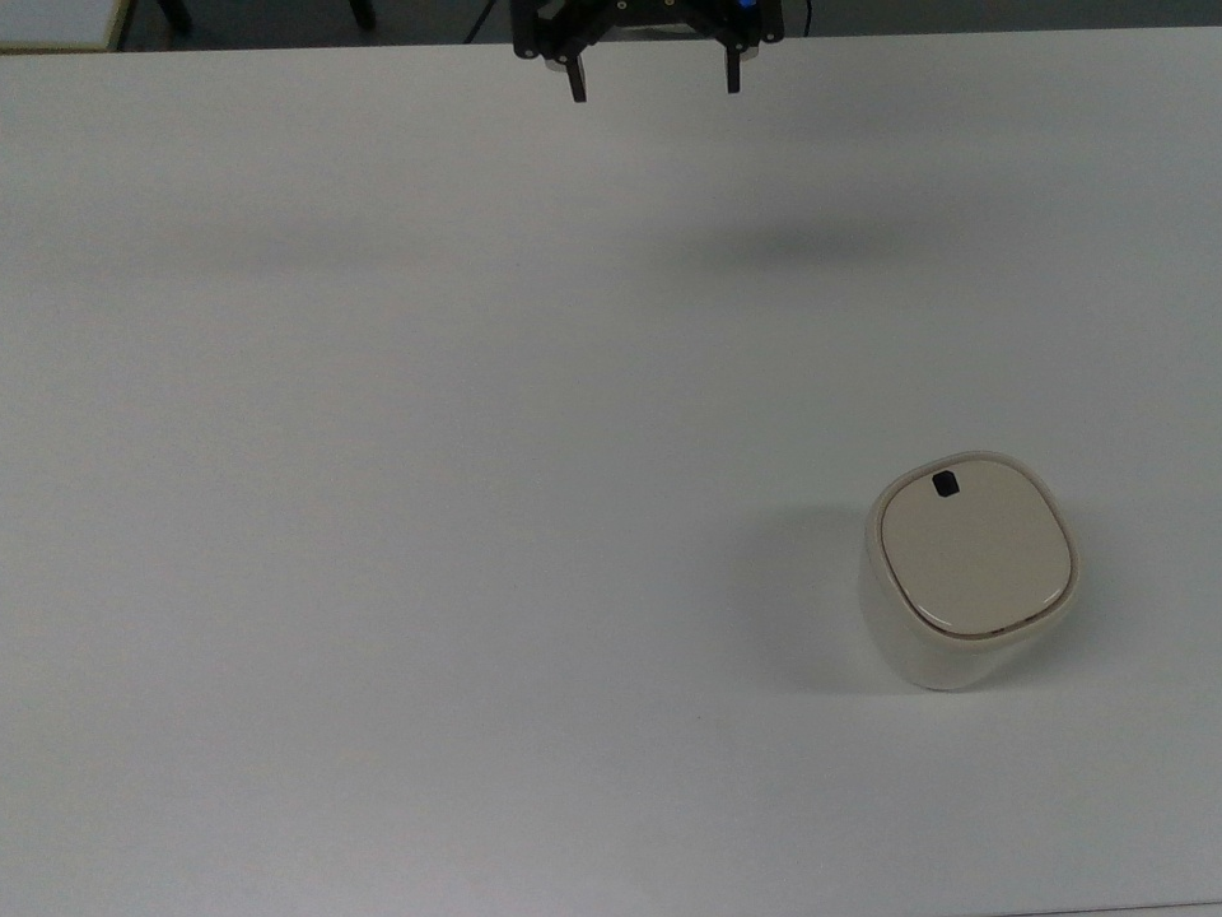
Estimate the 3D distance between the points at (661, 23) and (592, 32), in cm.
3.9
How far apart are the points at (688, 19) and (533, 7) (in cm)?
8.3
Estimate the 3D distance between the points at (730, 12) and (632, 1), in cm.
6.6
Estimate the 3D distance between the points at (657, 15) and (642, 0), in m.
0.015
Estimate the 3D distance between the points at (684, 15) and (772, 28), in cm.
5.3
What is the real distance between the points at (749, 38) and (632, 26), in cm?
6.9
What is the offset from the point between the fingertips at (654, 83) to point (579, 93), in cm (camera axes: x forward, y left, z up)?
-1.3, 4.4, -1.1
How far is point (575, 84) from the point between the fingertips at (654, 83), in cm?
5.0
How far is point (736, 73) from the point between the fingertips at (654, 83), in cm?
5.2
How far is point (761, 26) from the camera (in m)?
0.639
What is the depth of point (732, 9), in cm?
65.3
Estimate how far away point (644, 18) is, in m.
0.627
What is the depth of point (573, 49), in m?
0.642
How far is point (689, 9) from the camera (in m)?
0.615
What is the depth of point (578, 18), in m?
0.629
